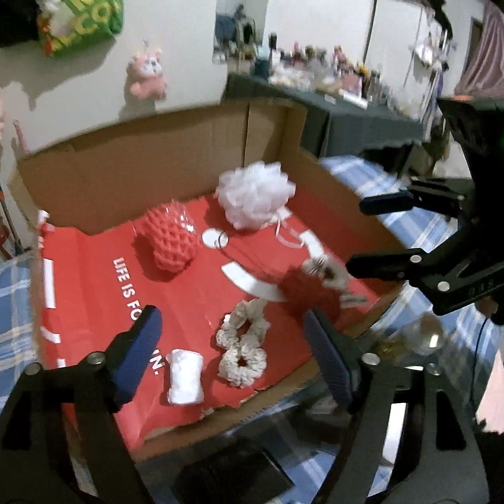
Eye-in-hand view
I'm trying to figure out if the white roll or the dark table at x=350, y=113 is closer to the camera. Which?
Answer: The white roll.
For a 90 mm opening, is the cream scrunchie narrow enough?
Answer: Yep.
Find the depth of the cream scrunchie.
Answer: ~190 mm.
